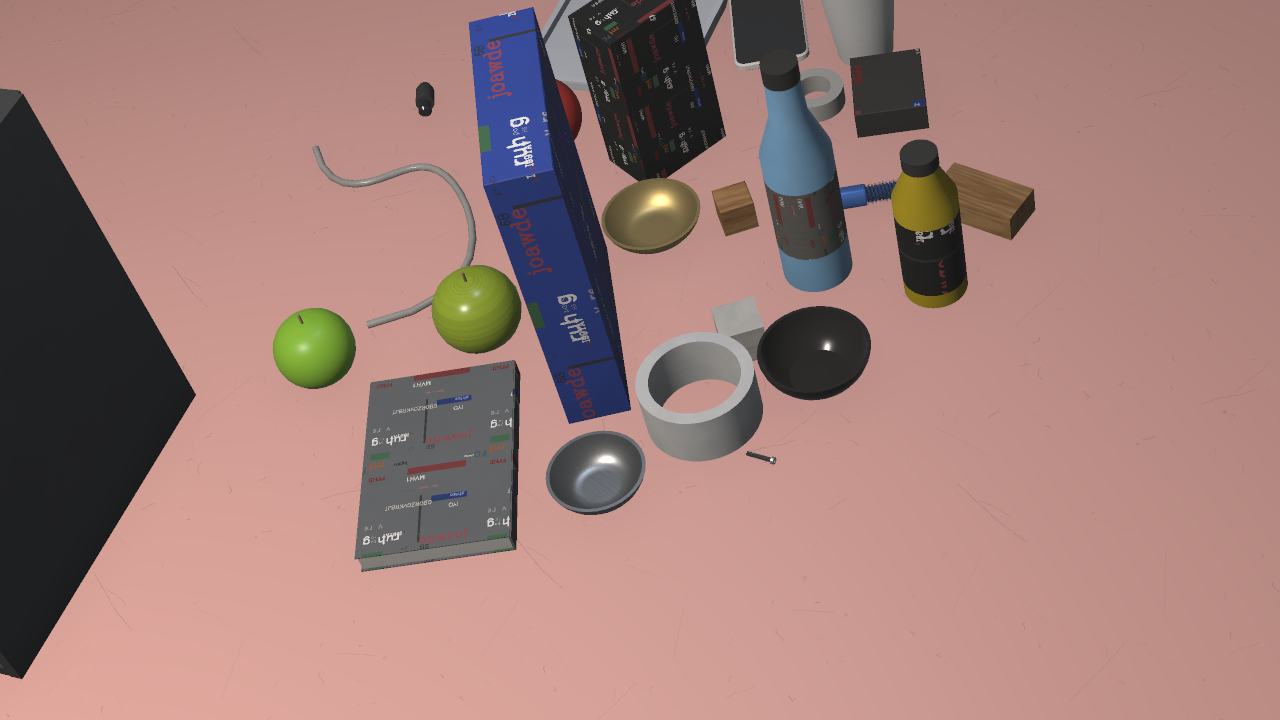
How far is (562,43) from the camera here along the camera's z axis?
6.392ft

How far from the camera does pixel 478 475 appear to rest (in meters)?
1.575

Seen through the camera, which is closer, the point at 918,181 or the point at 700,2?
the point at 918,181

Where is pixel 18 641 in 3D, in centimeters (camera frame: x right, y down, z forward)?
(-49.4, 22.4, 154.5)

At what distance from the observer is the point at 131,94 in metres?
2.044

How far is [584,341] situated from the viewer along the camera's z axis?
154.5 cm

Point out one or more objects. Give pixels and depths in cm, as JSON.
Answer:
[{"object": "bottle", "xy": [928, 228], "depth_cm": 155.0}]

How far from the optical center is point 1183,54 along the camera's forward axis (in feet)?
5.775

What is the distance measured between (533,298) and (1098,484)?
0.453 m

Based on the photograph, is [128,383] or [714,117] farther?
[714,117]

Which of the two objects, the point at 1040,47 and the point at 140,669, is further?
the point at 1040,47

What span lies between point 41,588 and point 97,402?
15.7 centimetres

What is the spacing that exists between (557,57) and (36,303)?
2.061 ft

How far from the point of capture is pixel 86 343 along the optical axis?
1576mm

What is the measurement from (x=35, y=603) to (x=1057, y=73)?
100.4cm

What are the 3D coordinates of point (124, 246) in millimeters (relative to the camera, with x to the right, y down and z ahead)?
(-500, -110, 1883)

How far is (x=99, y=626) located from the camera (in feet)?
5.168

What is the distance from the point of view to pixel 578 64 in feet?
6.303
